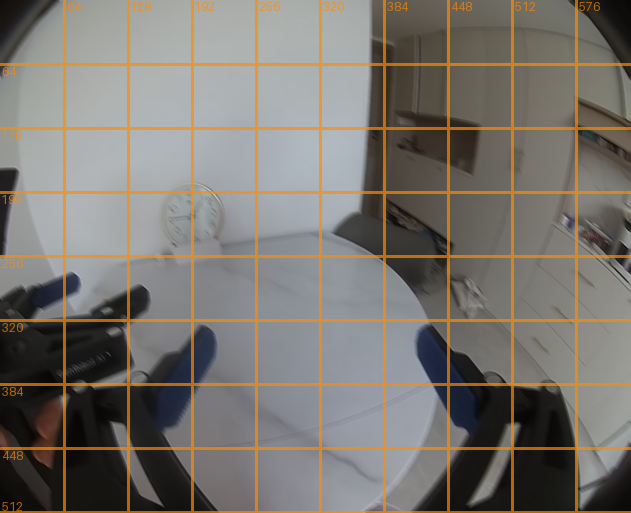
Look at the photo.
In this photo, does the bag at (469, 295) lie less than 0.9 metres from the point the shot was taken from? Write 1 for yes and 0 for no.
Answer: 0
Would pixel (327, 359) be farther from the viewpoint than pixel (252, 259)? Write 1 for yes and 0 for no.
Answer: 0
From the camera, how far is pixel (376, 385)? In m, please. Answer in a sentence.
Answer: Pixel (376, 385) sits about 0.490 metres away.
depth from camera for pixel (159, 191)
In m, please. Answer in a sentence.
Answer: It's about 0.758 metres away.
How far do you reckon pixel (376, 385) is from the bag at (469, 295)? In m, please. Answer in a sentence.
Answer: It comes to 1.634 metres.
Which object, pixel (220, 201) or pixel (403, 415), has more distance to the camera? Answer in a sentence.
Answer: Pixel (220, 201) is further.
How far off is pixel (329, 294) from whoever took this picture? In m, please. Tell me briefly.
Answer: About 0.754 metres from the camera.
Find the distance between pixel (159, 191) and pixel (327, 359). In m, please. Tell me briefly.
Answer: Estimated: 0.822 metres.
